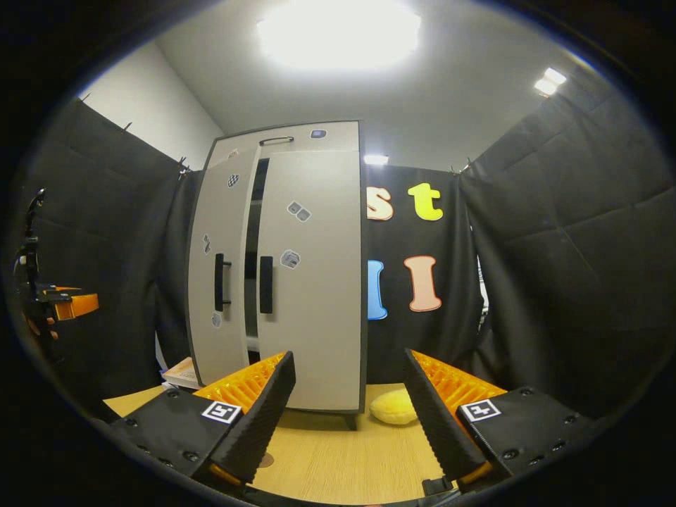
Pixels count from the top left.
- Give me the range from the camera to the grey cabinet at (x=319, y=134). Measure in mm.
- 617 mm
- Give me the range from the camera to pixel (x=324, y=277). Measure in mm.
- 518 mm
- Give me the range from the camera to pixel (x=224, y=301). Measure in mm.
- 500 mm
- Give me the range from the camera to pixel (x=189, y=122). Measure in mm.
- 1439 mm
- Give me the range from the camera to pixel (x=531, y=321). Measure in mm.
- 570 mm
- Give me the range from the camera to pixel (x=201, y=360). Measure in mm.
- 520 mm
